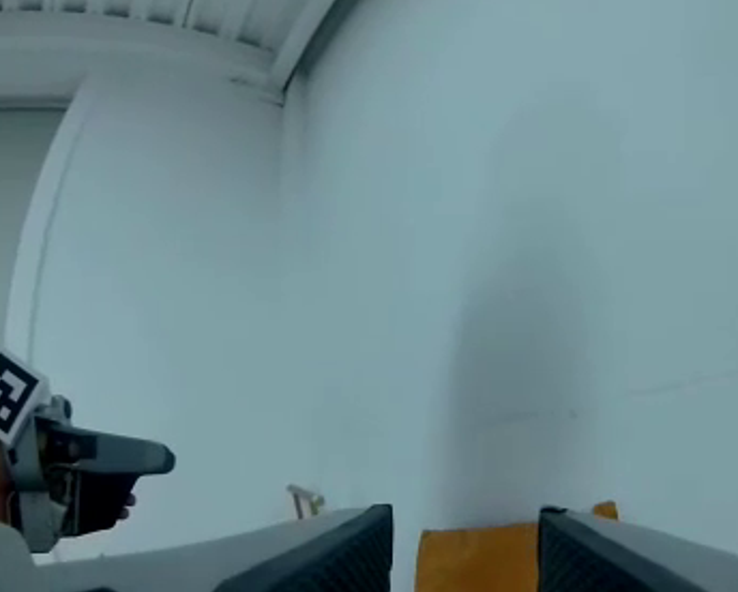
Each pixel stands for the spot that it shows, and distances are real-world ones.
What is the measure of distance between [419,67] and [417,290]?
2.132ft

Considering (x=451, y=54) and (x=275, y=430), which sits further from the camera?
(x=275, y=430)

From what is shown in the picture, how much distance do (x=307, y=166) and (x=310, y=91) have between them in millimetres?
538

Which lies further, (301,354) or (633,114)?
(301,354)

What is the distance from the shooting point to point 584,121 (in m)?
0.425

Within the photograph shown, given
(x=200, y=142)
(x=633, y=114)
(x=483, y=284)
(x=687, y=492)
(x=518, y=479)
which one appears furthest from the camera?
(x=200, y=142)

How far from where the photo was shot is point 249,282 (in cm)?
132.9

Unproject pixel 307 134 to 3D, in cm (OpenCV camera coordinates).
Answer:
(-30.3, -74.4, 149.2)

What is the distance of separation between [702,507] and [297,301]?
1321 mm

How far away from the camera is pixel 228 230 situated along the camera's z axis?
4.452 ft

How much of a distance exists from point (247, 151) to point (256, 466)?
134.9cm

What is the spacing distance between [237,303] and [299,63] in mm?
1343

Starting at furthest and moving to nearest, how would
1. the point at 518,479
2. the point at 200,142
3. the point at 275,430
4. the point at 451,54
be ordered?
the point at 200,142, the point at 275,430, the point at 451,54, the point at 518,479

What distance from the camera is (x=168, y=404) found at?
103.6 cm

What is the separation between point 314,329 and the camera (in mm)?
1171

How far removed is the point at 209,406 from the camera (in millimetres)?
1095

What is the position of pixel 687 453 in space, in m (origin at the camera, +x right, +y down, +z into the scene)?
(0.391, 0.192, 0.243)

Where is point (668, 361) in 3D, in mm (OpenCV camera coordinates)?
(376, 74, 289)

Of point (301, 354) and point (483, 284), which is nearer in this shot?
point (483, 284)

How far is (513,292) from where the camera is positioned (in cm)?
52.0

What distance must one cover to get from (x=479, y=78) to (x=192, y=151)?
1.257m

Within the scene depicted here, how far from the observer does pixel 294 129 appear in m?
1.572

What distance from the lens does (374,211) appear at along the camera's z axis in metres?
0.934
